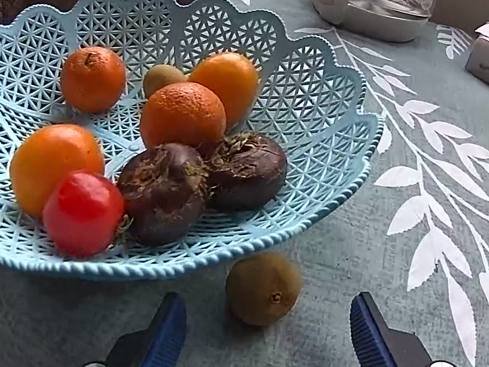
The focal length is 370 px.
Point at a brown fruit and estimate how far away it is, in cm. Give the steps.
Pixel: (263, 285)
Endpoints: (234, 315), (289, 260)
Apparent span = sqrt((289 - 234)^2 + (315 - 260)^2) = 78 px
Physical span ≈ 2.8 cm
Distance from the camera = focal length * physical span / apparent span = 370 * 2.8 / 78 = 13.3 cm
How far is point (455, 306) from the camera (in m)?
0.157
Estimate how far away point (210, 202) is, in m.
0.150
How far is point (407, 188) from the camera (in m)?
0.205
